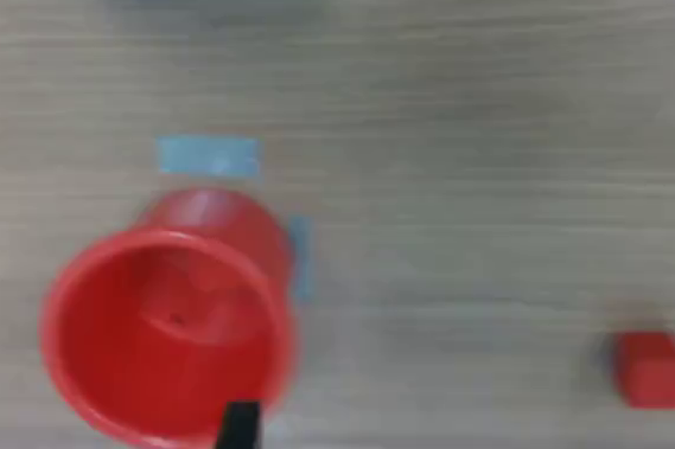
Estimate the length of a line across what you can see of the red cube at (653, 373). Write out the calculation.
True size ≈ 3.3 cm
Edge pixels: (653, 332), (653, 408)
Size in the image = 408 − 332 = 76 px
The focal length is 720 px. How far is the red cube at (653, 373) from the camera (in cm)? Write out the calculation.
Depth = focal length × true size / size in the image = 720 × 3.3 / 76 = 31.3 cm
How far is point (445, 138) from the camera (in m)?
0.309
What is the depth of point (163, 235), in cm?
25.2
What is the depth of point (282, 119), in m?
0.311
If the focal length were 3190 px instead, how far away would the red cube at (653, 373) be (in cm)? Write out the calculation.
Depth = focal length × true size / size in the image = 3190 × 3.3 / 76 = 138.5 cm
